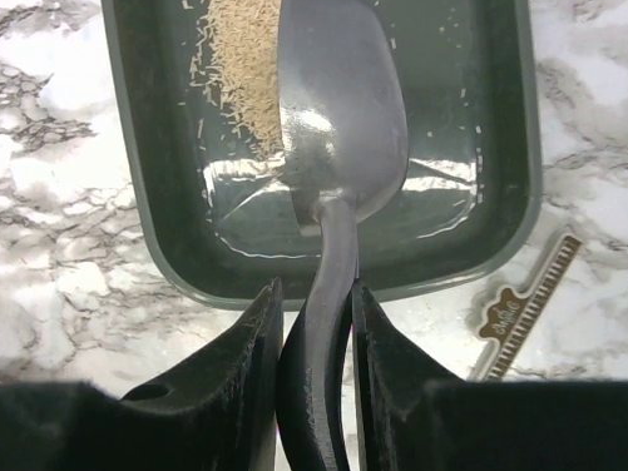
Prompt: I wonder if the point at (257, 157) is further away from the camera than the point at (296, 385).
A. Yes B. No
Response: A.

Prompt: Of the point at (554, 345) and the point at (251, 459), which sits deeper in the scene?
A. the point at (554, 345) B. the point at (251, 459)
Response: A.

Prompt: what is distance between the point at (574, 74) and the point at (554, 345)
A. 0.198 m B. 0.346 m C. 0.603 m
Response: A.

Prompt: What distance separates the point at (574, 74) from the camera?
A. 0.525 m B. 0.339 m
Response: B.

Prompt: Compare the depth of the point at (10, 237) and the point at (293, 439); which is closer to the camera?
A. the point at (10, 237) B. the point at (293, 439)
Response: B.

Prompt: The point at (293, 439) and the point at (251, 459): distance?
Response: 0.021 m.

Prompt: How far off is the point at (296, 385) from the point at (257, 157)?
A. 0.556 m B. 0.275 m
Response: B.

